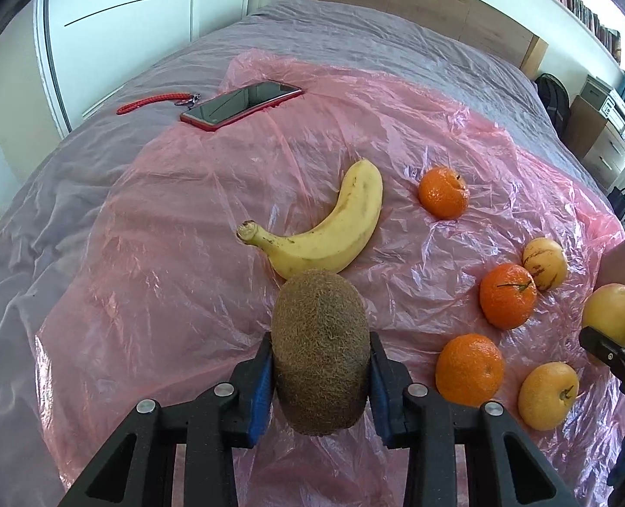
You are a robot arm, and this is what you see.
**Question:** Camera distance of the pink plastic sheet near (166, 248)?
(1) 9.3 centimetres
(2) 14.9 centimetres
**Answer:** 2

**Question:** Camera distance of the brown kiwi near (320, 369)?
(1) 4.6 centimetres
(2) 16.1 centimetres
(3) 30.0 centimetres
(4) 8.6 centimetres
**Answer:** 4

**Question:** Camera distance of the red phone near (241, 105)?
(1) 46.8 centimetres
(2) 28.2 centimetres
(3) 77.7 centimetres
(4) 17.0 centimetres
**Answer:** 2

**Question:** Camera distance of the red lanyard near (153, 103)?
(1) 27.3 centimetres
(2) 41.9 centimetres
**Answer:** 1

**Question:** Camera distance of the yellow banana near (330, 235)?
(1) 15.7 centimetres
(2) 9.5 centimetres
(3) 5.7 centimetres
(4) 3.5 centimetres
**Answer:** 1

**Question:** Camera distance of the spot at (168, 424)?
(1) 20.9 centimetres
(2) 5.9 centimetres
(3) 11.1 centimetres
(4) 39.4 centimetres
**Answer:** 2

